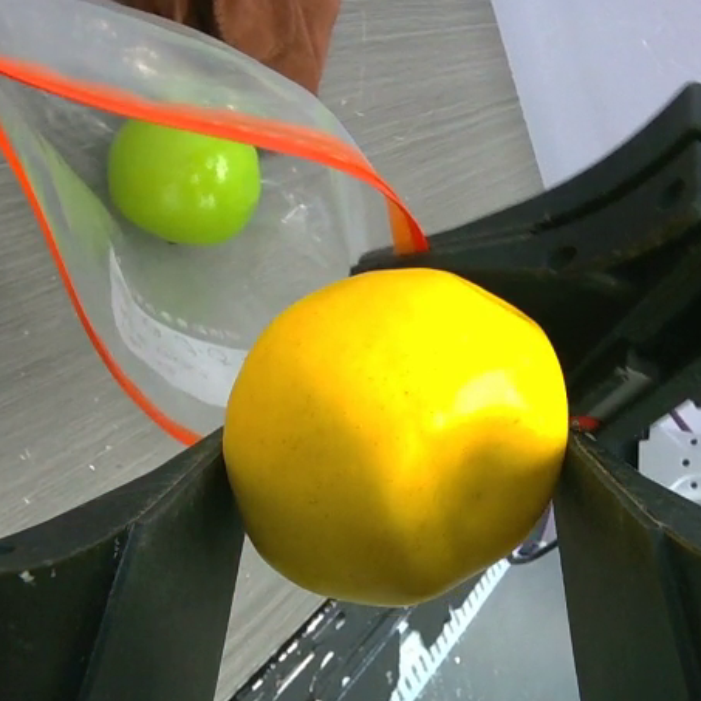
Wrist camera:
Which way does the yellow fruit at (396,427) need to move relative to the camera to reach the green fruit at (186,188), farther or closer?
farther
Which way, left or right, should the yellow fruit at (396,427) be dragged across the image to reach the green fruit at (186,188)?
left
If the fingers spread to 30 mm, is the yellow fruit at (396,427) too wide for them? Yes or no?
yes
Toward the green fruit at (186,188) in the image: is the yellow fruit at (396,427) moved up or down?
up
